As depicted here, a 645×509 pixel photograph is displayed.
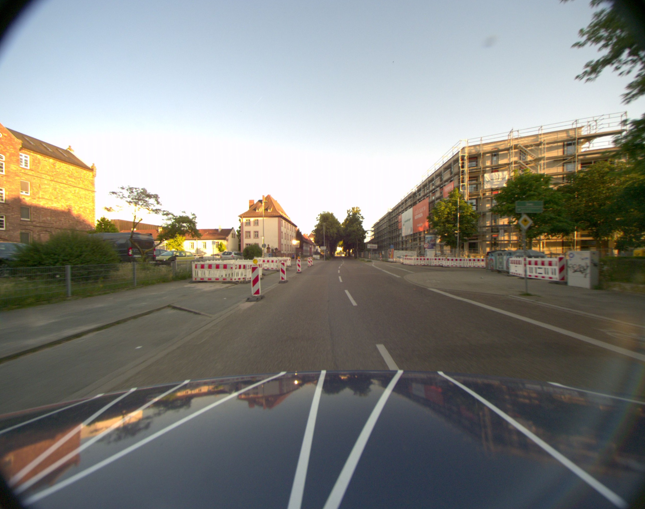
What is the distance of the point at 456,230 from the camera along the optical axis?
94.4 ft

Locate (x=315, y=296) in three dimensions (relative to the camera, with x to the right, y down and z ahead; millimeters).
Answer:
(-263, 1691, 9060)

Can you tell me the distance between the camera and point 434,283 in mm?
11292

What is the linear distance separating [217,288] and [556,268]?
50.3ft

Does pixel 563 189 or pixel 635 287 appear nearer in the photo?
pixel 635 287

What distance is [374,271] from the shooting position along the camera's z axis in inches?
756

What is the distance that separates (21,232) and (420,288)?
53169 millimetres

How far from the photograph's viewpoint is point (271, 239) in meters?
60.9

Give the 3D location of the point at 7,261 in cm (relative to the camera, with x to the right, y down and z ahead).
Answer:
(-1349, 30, 982)

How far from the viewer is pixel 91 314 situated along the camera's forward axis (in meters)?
6.33

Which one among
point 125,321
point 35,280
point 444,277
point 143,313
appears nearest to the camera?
point 125,321

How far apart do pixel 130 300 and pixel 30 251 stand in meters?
4.18

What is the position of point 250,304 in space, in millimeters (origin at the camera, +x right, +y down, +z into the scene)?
(-2428, 1700, 7666)

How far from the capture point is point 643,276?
25.3ft

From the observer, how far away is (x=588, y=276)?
850 cm

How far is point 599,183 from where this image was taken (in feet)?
75.4

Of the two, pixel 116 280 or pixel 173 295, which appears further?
pixel 116 280

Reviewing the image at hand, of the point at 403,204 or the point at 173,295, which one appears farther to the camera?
the point at 403,204

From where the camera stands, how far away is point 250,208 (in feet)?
213

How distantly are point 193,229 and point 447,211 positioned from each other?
2695 centimetres

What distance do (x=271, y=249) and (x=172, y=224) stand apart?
4754cm

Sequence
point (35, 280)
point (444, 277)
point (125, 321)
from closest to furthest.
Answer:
point (125, 321) < point (35, 280) < point (444, 277)

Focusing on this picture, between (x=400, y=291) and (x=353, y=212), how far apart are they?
65156mm
